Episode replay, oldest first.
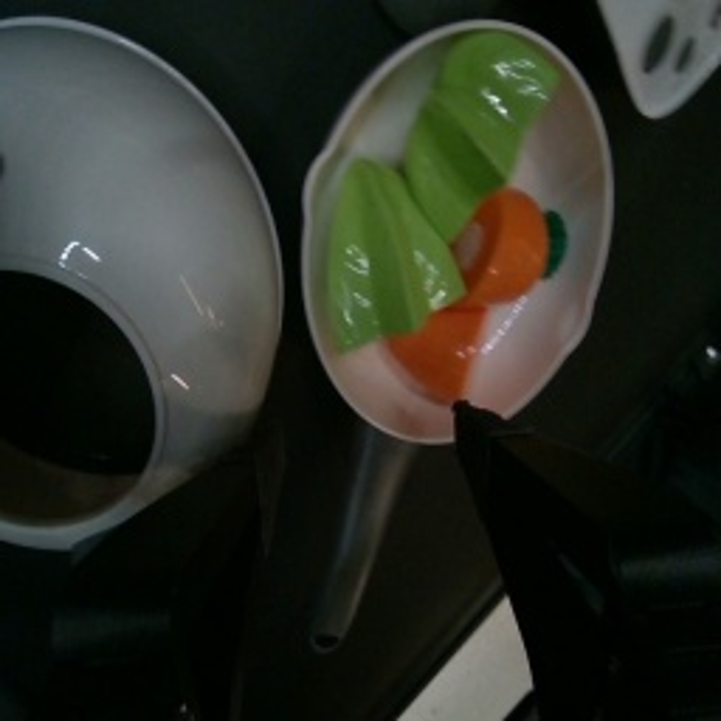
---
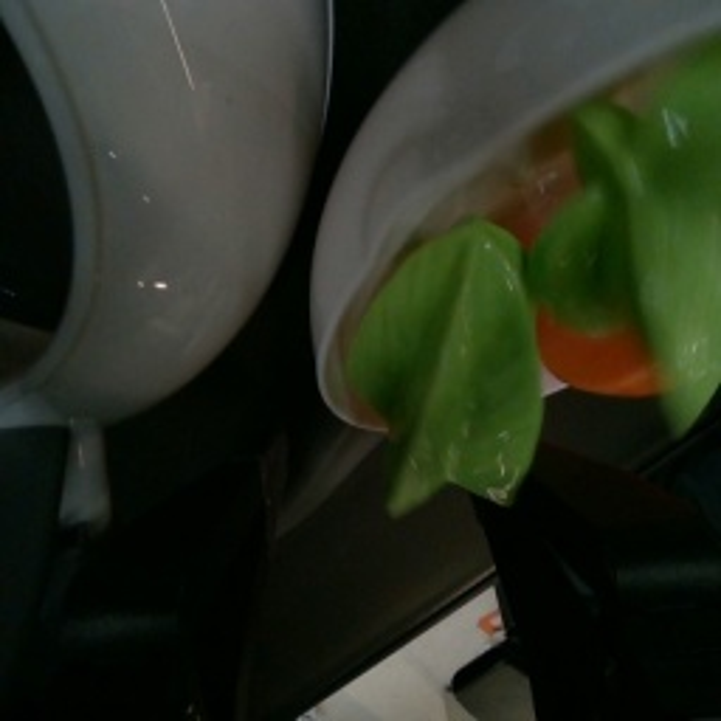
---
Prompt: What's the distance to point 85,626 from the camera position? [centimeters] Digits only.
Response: 6.8

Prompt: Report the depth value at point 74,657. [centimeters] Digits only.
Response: 6.8

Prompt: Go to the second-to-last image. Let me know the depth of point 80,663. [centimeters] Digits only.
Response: 6.8

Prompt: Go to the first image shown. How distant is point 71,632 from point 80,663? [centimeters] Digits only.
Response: 0.4

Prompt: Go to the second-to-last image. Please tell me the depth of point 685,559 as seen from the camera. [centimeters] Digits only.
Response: 7.2

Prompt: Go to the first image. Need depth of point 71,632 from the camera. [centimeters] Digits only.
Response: 6.8

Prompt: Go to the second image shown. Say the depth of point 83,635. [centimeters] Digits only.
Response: 6.8

